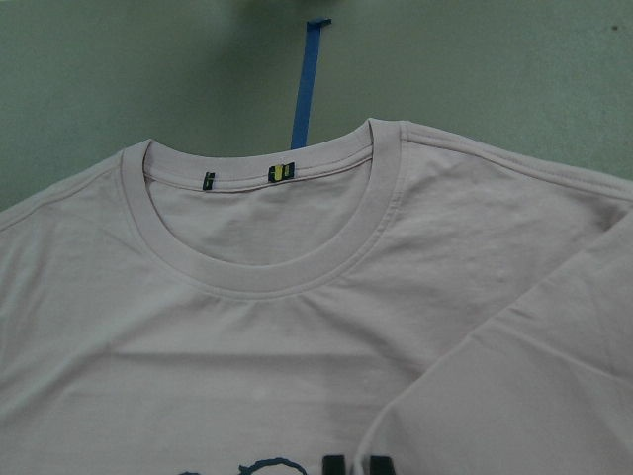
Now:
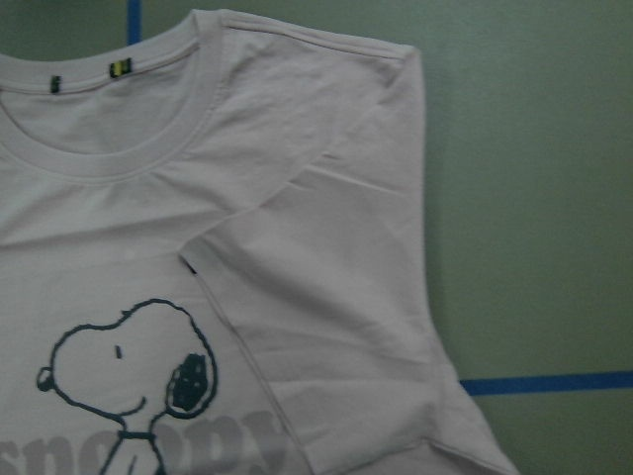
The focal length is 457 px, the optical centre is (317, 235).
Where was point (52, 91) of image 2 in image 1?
[204, 188]
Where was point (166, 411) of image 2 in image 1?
out of view
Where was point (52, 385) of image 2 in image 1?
out of view
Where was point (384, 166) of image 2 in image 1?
[605, 335]
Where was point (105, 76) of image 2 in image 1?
[263, 179]
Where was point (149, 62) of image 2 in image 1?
[314, 170]
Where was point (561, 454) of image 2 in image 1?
out of view
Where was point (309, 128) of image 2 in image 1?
[501, 269]
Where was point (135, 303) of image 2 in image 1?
[258, 459]
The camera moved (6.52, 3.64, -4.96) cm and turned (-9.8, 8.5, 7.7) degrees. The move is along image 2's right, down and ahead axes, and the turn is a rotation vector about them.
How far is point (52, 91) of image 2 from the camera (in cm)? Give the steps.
Same point in image 1: (204, 188)
Lens distortion: small
Without the rotation = (204, 188) rotated by (9.8, -8.5, -7.7) degrees = (113, 124)
Shift in x = 113 - 52 = 61 px
Pixels from centre = 113 - 317 = -204 px
Depth = (focal length * move right - pixels from centre * move ahead) / shift = (457 * 6.52 - (-204) * (-4.96)) / 61 = (2979.64 - 1011.84) / 61 = 1967.8 / 61 = 32.3 cm
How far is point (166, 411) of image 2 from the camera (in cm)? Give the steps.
Same point in image 1: out of view, so can't triangulate
Estimated depth ~ 29.1 cm
